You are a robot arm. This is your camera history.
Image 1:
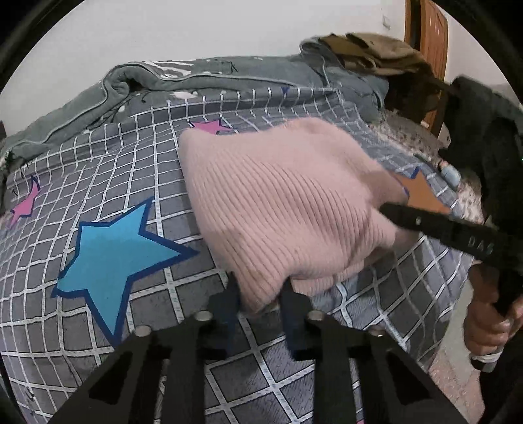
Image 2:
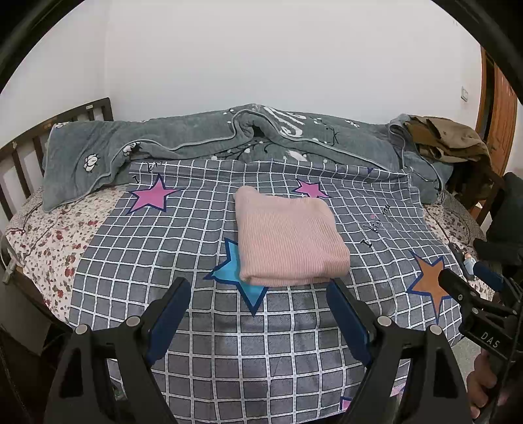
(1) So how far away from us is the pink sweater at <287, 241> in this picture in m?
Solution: 0.355 meters
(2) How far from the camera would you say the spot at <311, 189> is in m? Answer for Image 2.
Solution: 0.608 meters
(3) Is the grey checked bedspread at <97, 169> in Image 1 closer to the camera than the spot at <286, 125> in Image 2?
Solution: yes
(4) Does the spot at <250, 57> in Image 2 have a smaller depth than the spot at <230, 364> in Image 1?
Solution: no
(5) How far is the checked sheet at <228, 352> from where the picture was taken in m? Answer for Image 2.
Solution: 0.272 meters
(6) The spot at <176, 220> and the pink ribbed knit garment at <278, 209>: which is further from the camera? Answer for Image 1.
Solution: the spot at <176, 220>
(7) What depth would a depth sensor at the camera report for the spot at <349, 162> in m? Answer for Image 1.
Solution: 0.169 meters
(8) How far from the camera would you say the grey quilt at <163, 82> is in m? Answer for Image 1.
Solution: 0.377 meters
